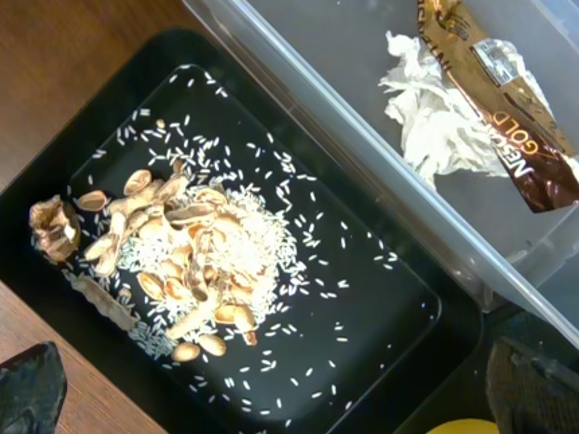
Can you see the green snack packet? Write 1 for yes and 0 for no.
0
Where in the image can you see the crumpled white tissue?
column 426, row 114
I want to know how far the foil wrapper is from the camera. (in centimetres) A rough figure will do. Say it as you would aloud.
Twenty-five centimetres.
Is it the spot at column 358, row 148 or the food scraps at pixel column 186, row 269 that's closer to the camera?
The spot at column 358, row 148.
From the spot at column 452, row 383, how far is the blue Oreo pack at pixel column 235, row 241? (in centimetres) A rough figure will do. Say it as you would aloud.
Blue Oreo pack not found.
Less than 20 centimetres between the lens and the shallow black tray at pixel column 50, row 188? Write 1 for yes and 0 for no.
0
